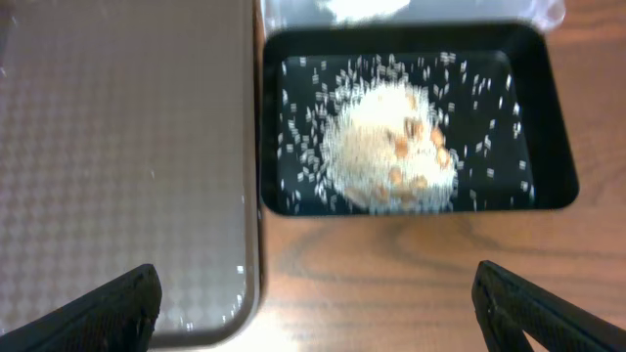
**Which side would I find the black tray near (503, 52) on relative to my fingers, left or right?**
Right.

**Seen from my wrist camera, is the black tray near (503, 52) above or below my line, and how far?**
Up 5.1 cm.

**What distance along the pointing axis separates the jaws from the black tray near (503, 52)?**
28.7 cm.

